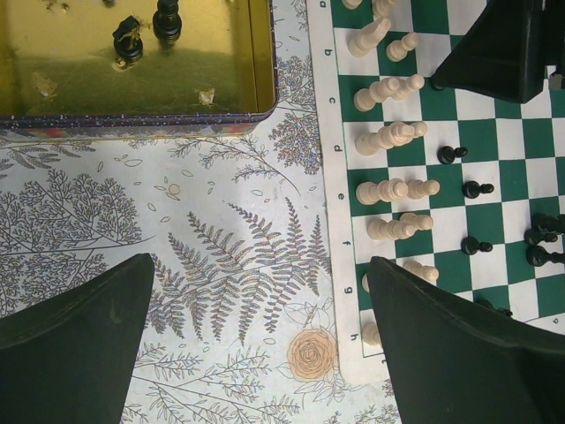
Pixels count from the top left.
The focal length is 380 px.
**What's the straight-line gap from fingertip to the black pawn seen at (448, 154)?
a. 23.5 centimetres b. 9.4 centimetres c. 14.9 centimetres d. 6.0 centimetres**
a

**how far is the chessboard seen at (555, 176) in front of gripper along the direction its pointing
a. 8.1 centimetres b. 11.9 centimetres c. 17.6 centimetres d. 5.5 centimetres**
c

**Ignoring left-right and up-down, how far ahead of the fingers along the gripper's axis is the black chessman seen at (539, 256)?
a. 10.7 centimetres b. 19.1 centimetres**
a

